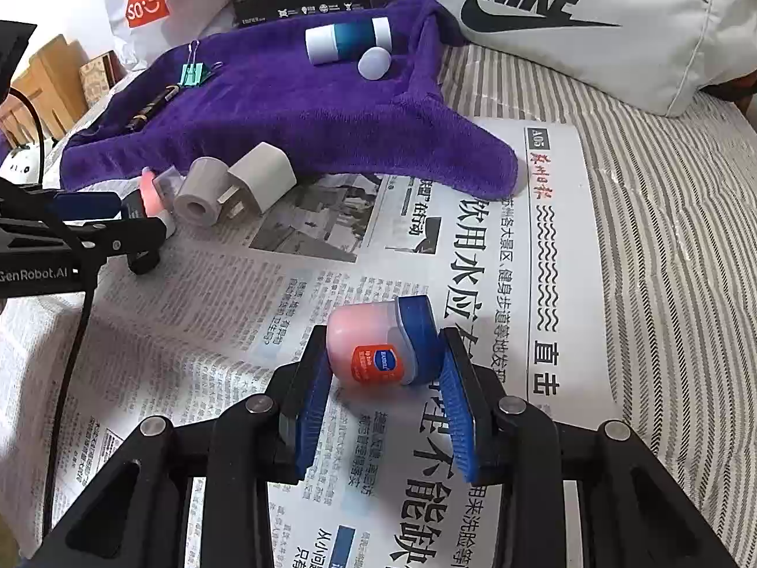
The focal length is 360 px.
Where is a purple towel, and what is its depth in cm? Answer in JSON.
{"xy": [335, 121], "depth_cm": 18.2}
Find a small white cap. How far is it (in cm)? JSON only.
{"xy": [373, 66], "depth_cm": 25.4}
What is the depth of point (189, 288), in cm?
16.6
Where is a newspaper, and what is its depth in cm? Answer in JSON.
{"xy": [383, 520], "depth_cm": 9.7}
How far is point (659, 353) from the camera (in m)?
0.12
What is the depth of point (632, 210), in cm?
16.8
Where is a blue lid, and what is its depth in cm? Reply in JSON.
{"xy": [415, 310], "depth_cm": 10.4}
